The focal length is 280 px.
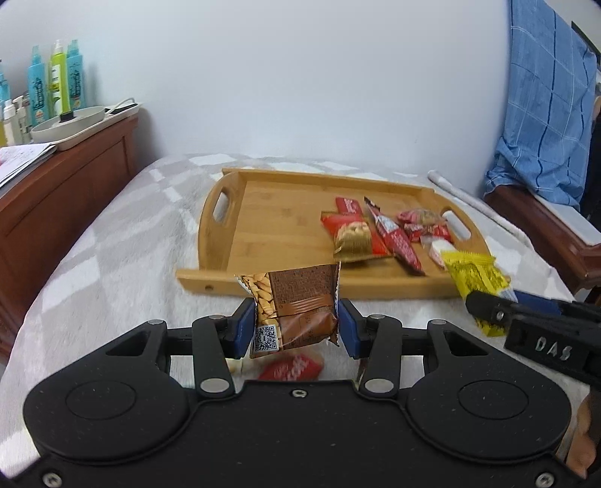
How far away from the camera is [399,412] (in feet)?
0.166

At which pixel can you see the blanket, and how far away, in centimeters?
[113, 240], 31.8 centimeters

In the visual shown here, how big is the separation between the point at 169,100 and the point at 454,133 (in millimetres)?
731

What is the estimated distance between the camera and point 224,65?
0.529 m

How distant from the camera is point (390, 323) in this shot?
96 millimetres

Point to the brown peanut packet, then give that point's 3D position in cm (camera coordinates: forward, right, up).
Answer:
(297, 304), at (14.5, -0.1, -3.6)

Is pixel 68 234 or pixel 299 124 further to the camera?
pixel 299 124

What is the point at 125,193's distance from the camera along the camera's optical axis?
1.437ft

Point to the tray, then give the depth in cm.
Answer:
(278, 225), 34.8 cm

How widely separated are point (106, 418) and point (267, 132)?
25.83 inches

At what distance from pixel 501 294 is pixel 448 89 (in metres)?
0.609

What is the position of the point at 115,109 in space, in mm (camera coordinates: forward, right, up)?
(497, -423, 293)

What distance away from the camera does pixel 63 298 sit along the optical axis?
23.2cm

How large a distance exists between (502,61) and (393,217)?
2.018 feet

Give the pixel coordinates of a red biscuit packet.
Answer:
(293, 370)

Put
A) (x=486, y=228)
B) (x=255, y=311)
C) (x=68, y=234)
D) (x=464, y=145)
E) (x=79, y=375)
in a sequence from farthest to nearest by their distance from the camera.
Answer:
(x=464, y=145), (x=486, y=228), (x=68, y=234), (x=255, y=311), (x=79, y=375)

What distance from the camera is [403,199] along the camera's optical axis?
18.02 inches

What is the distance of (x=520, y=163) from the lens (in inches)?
21.62

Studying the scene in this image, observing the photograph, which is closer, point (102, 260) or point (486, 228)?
point (102, 260)

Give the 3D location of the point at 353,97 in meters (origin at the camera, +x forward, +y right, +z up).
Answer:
(0.587, 0.127, 0.324)

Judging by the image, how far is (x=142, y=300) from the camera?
0.243 meters
